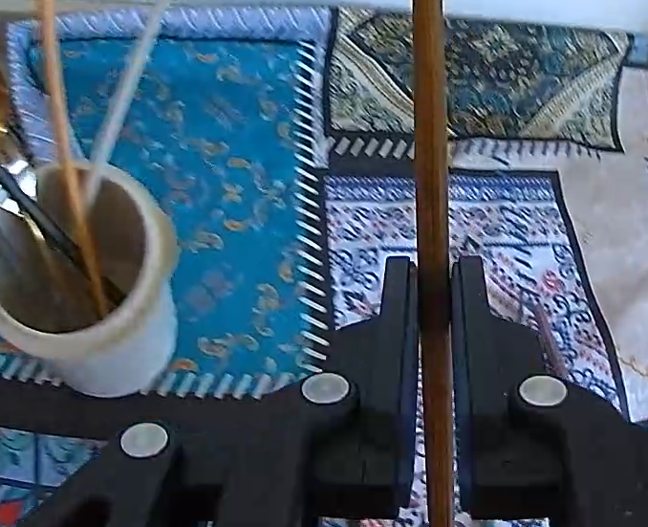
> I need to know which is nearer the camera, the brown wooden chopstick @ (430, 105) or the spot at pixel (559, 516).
the spot at pixel (559, 516)
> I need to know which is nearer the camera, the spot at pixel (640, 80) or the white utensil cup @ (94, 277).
the white utensil cup @ (94, 277)
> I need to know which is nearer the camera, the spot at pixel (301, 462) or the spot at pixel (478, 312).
the spot at pixel (301, 462)
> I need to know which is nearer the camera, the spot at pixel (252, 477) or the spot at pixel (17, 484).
the spot at pixel (252, 477)
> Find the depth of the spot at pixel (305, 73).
40.9 centimetres
